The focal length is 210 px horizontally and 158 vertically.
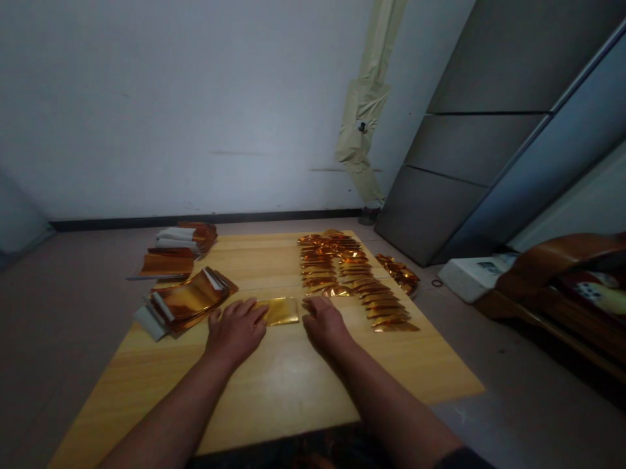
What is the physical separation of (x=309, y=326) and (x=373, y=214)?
1750 mm

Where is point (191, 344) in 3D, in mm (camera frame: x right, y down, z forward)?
(-223, 268, 371)

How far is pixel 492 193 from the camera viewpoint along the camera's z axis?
995 mm

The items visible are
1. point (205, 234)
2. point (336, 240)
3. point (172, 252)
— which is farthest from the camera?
point (336, 240)

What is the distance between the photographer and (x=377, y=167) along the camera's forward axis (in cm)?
172.7

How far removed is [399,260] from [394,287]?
1.059m

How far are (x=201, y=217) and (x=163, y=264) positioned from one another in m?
1.523

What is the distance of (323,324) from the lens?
1.200 ft

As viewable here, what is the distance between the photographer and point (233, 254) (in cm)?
60.9

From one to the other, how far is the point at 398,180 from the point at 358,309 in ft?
4.217

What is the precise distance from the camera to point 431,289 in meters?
1.234

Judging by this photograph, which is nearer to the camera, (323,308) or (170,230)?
(323,308)

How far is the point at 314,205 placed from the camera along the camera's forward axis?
1.789 meters

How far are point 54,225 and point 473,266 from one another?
2.932 m

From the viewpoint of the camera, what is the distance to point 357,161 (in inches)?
64.71

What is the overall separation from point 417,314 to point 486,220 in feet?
3.471

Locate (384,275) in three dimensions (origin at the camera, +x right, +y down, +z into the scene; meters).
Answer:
(0.197, 0.149, 0.582)

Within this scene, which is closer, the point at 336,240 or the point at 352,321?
the point at 352,321

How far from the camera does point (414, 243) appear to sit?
4.629 feet

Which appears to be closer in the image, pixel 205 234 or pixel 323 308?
pixel 323 308

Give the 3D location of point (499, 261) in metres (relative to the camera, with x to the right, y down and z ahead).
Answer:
(1.065, 0.205, 1.236)

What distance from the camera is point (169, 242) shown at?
53.6cm

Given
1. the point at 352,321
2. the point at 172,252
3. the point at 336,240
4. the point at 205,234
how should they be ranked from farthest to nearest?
the point at 336,240 → the point at 205,234 → the point at 172,252 → the point at 352,321
